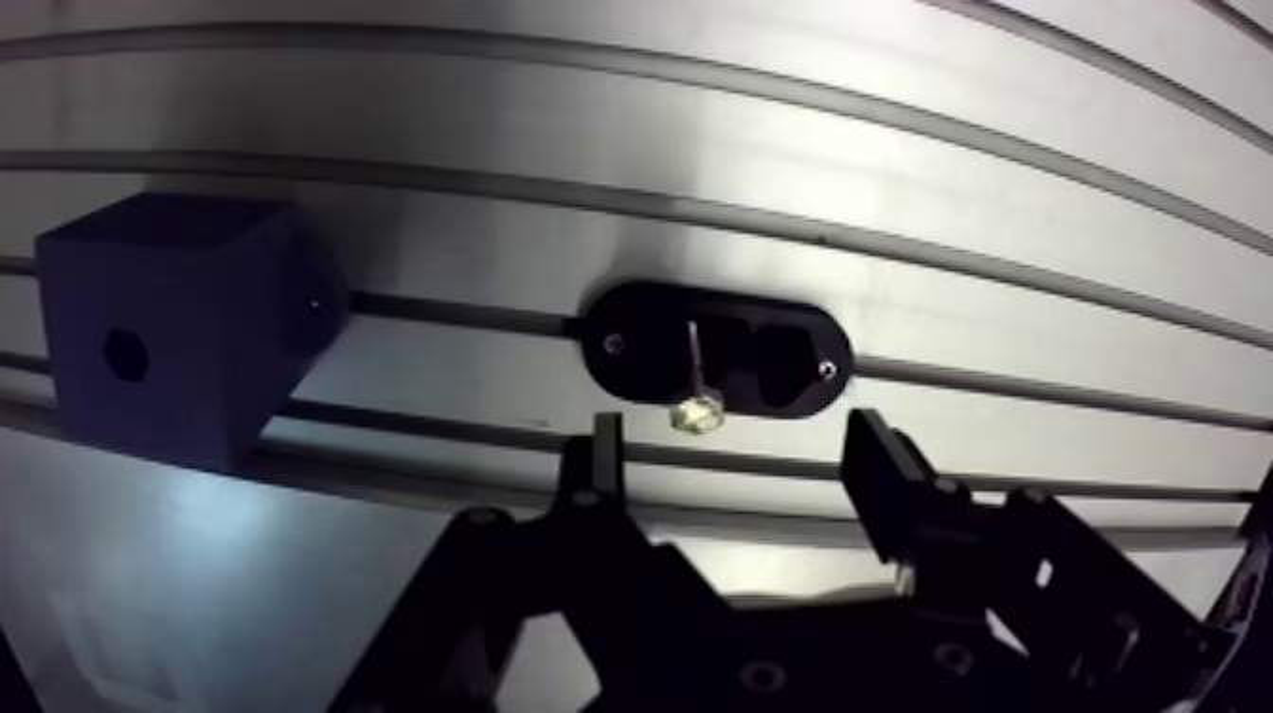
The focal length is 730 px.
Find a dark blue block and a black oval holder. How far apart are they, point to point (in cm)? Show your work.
Dark blue block: at (167, 342), depth ≈ 19.6 cm
Black oval holder: at (717, 355), depth ≈ 26.4 cm
Offset in the image plane ≈ 17.6 cm
Depth offset = 26.4 - 19.6 = 6.8 cm
Distance = √(offset in the image plane² + depth offset²) = √(17.6² + 6.8²) = 18.9 cm
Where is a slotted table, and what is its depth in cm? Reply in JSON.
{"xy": [567, 116], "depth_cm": 24.0}
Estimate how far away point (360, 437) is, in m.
0.290
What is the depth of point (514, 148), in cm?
24.5
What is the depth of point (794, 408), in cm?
27.3
